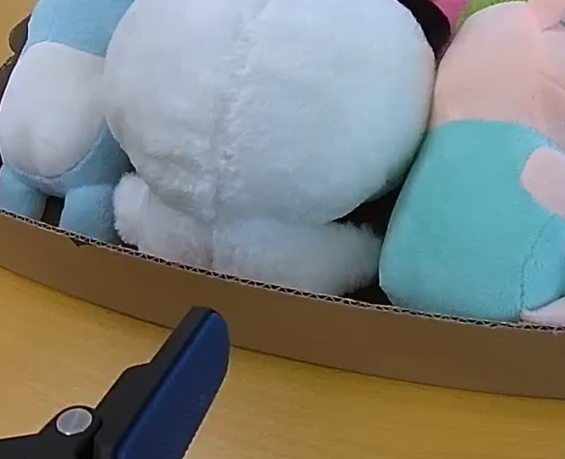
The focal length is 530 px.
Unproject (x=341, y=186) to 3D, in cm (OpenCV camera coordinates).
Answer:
(2.4, -1.7, 21.0)

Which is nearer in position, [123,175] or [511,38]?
[511,38]

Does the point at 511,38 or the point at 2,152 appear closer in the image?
the point at 511,38

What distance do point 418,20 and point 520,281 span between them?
0.14 meters

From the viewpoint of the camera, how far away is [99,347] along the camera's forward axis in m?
0.29

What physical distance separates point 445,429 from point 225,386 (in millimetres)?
112

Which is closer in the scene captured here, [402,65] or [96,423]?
[96,423]

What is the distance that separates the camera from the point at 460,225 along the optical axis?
0.634 ft

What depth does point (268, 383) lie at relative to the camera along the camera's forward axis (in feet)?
0.86

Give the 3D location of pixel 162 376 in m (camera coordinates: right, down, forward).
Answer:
(-0.023, 0.027, 0.093)

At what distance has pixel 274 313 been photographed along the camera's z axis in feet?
0.72

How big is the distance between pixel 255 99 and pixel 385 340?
10.9cm

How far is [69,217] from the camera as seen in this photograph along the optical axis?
0.30 metres

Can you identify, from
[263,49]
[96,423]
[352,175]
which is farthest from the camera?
[352,175]

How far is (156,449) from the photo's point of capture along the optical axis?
0.282 ft

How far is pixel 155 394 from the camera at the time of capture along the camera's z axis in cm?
9.0

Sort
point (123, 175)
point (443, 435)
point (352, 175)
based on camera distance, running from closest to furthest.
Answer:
1. point (352, 175)
2. point (443, 435)
3. point (123, 175)

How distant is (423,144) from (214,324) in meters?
0.14

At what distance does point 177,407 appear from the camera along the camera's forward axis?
0.314 ft

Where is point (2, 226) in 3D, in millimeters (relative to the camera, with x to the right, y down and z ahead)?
(-159, 3, 265)

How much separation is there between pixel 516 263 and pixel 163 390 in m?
0.14

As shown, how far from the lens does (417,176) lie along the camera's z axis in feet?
0.70

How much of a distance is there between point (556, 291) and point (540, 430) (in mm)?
89
